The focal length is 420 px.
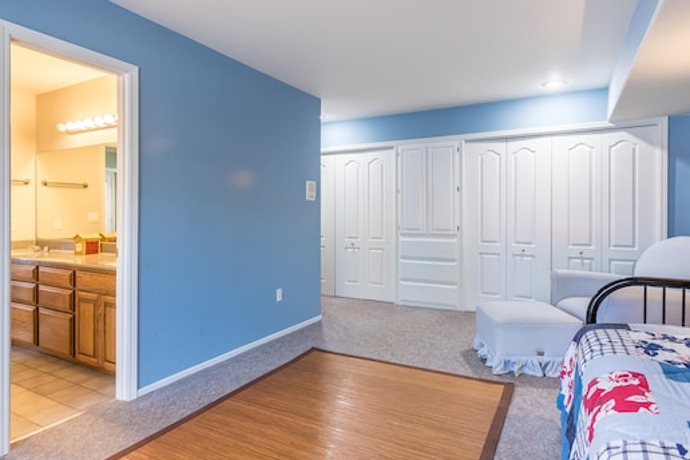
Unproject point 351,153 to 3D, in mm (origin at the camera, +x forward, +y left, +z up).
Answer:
(5690, -79, 1063)

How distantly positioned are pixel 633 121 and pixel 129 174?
14.8ft

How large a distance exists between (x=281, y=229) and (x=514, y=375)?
2.37 meters

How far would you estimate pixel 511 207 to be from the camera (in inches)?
187

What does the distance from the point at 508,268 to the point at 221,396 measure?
3.45 meters

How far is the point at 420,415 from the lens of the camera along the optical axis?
2.51 m

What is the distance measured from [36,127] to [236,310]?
2.88 m

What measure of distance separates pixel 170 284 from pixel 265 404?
105 centimetres

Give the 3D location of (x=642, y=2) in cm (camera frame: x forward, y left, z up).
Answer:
(233, -168, 129)

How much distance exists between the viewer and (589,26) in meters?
2.83

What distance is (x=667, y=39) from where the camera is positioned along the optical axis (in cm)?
216

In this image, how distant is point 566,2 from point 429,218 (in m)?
2.96

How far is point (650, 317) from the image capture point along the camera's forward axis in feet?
10.1

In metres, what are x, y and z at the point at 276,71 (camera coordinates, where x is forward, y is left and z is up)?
(3.73, 0.63, 1.44)

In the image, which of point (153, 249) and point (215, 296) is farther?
point (215, 296)

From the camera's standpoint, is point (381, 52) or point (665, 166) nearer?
point (381, 52)

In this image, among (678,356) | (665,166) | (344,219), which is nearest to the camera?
(678,356)

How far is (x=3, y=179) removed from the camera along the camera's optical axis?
201 centimetres

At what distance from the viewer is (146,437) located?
7.37ft

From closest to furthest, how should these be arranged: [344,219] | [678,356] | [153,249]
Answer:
[678,356]
[153,249]
[344,219]

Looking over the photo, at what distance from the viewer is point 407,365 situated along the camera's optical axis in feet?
10.9

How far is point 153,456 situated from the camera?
2076mm

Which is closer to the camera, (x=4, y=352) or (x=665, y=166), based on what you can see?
(x=4, y=352)
